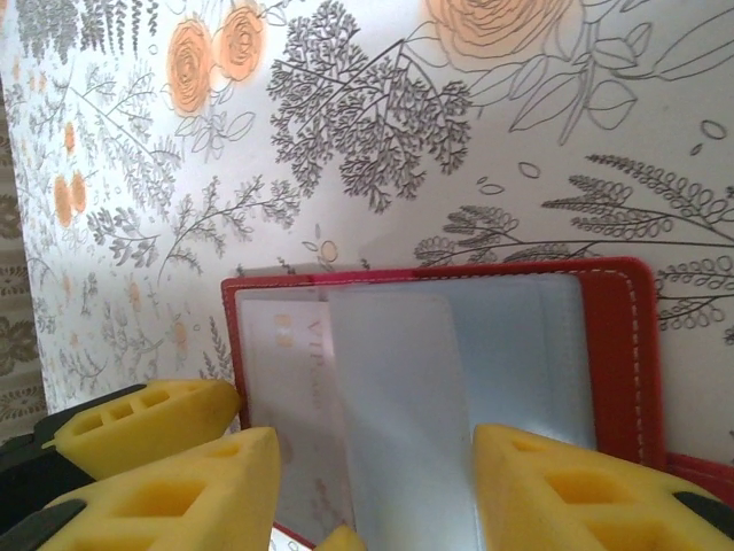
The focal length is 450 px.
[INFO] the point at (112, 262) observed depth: 28.7 centimetres
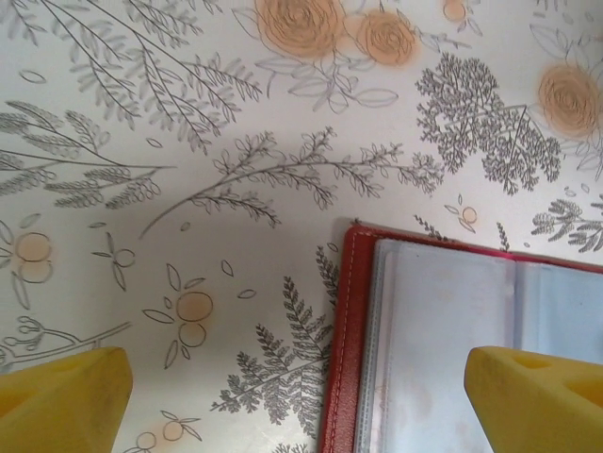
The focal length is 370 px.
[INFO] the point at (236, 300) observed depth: 13.9 centimetres
